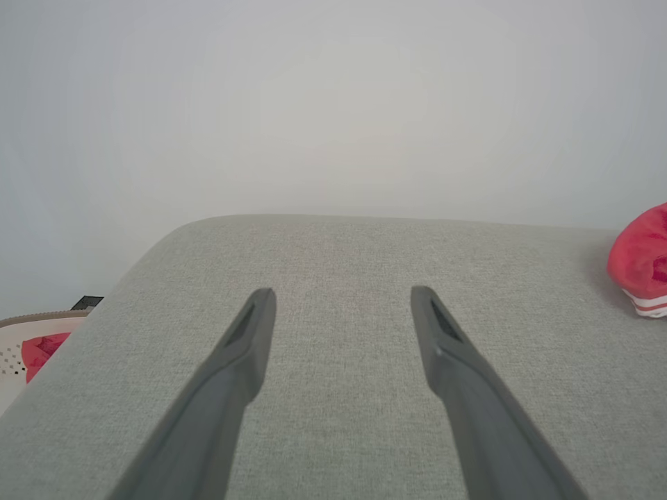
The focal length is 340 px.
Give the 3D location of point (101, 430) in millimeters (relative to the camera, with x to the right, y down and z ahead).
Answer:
(-152, 119, 218)

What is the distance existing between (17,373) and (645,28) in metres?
1.195

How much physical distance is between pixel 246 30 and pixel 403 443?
0.589m

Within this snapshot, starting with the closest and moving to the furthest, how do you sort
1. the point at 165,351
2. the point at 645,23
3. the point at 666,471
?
the point at 666,471 → the point at 165,351 → the point at 645,23

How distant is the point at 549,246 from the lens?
38.4 cm

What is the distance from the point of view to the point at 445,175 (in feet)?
2.029

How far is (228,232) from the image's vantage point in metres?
0.440

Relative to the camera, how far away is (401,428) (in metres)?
0.206

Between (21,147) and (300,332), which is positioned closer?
(300,332)

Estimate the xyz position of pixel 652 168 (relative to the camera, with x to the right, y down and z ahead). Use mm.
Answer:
(582, -151, 577)

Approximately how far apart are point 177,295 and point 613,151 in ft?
2.376

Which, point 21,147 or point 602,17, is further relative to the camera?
point 21,147

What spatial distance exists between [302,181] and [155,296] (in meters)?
0.374

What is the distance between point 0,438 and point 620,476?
40.1cm

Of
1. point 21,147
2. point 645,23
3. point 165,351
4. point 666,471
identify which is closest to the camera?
point 666,471

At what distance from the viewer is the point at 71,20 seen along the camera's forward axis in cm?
53.9

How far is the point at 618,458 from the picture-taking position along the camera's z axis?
184mm

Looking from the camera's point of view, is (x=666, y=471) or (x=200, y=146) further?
(x=200, y=146)

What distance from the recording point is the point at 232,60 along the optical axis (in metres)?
0.555

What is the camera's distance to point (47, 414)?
0.771 feet

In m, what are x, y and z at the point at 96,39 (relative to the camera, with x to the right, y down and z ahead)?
(-0.377, -0.336, 0.551)

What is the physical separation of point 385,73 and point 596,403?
1.698ft

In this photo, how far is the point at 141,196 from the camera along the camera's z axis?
0.694 meters
